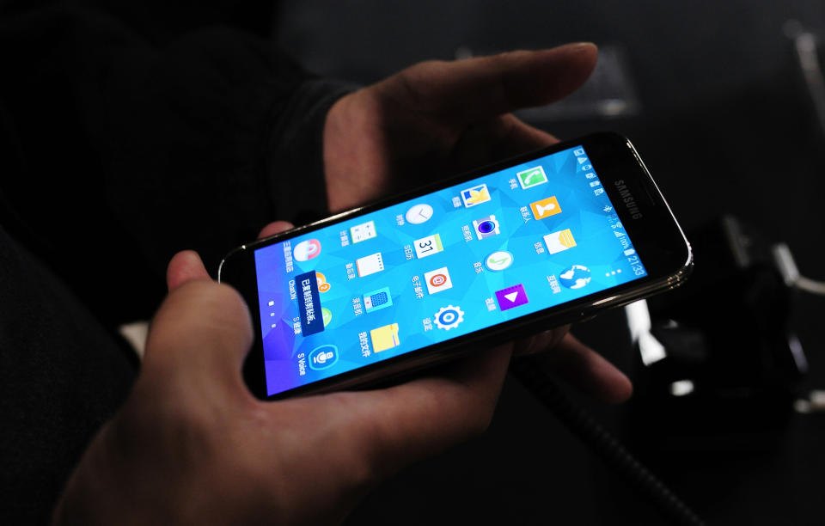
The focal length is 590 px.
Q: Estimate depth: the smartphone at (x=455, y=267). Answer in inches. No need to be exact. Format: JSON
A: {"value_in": 7}
